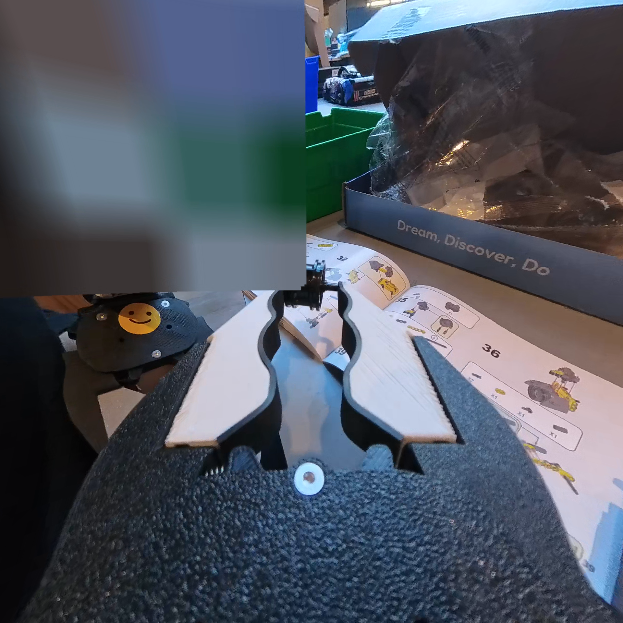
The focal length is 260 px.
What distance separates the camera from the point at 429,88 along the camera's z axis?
10.11 inches

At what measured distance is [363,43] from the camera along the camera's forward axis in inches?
9.65

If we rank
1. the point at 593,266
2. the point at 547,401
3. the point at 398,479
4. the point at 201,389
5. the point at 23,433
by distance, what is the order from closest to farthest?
1. the point at 398,479
2. the point at 201,389
3. the point at 23,433
4. the point at 547,401
5. the point at 593,266

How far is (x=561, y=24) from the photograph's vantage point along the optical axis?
0.189 metres

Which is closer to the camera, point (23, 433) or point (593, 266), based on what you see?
point (23, 433)

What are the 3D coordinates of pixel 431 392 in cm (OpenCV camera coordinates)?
(3.4, 2.3, 7.5)

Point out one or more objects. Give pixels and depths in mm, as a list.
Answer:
- dark blue box (472, 256): 266 mm
- green bin (337, 151): 348 mm
- open instruction booklet (472, 354): 203 mm

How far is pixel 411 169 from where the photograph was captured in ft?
0.979

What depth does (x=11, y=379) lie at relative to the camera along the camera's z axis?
0.497 feet

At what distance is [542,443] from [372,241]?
0.261m

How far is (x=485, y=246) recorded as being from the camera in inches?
9.83

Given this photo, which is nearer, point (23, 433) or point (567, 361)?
point (23, 433)

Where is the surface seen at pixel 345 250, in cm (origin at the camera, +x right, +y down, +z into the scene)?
(3.8, -6.9, 29.7)

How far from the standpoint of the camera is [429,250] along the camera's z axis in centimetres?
29.8

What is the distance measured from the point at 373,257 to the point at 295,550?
0.856ft

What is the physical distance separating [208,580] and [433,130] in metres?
0.358

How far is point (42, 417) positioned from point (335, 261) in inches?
10.12

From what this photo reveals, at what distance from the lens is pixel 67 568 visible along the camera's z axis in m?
0.043
